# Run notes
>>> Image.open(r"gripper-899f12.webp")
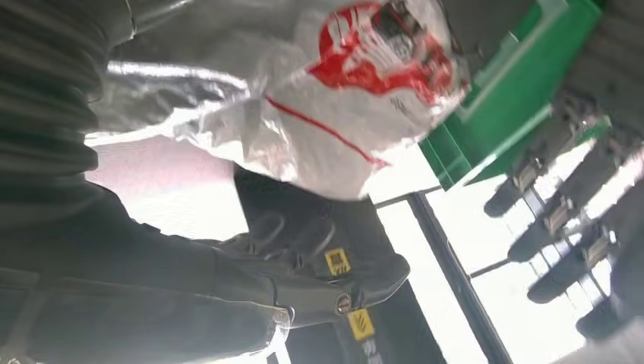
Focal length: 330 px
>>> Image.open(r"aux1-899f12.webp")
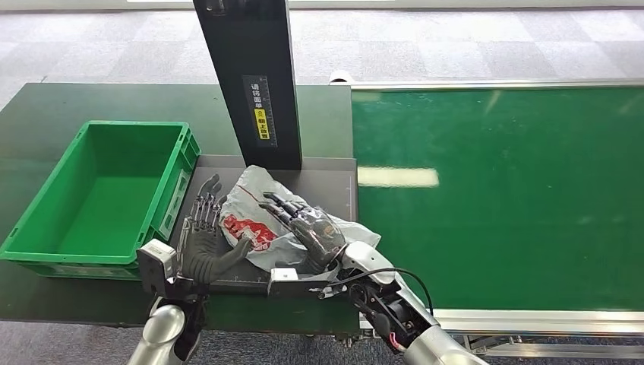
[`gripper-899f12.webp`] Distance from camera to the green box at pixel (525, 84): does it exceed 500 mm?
no
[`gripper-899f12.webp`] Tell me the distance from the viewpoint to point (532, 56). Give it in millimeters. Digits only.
316
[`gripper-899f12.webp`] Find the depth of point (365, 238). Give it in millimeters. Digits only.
349
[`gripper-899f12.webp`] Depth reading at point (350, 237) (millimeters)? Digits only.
347
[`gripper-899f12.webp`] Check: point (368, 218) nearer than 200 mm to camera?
no
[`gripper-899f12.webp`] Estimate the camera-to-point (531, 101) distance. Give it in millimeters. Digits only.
328
